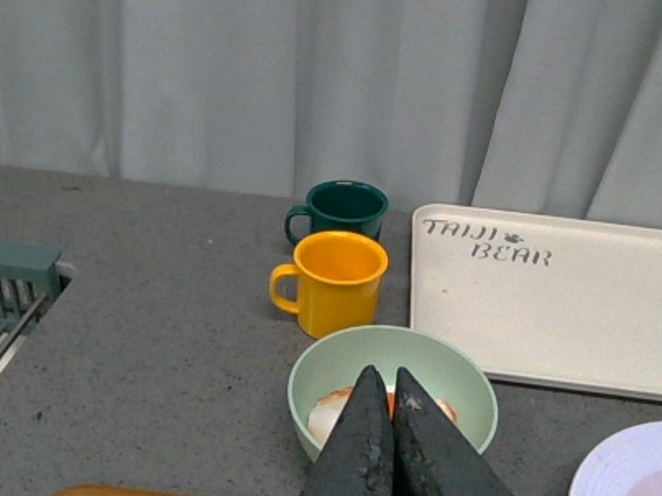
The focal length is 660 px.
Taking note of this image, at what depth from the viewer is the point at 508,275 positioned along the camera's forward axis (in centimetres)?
64.6

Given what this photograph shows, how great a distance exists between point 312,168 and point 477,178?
0.183 meters

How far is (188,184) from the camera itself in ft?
2.539

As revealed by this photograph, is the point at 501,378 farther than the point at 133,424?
Yes

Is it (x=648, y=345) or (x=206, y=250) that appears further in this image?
(x=206, y=250)

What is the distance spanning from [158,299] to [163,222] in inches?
5.65

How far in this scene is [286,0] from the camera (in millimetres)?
645

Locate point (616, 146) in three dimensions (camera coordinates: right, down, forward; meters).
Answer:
(0.291, -0.102, 0.675)

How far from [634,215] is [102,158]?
1.989 feet

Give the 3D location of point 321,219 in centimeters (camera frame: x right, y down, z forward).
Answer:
(-0.9, -2.5, 59.2)

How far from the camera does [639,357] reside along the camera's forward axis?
0.554 meters

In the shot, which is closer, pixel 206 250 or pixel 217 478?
pixel 217 478

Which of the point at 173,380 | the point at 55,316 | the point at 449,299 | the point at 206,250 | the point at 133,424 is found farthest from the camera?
the point at 206,250

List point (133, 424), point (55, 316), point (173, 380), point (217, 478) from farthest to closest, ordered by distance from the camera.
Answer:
1. point (55, 316)
2. point (173, 380)
3. point (133, 424)
4. point (217, 478)

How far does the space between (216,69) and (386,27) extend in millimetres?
182

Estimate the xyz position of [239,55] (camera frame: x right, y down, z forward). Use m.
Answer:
(-0.095, -0.198, 0.680)

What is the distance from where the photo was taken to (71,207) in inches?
28.22

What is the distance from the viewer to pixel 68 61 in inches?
27.76

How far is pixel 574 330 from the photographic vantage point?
579 millimetres

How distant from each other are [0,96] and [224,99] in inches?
10.06

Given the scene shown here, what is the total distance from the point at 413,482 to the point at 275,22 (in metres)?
0.634

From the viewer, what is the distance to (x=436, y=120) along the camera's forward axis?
2.262ft

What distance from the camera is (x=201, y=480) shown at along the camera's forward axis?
41.5 cm
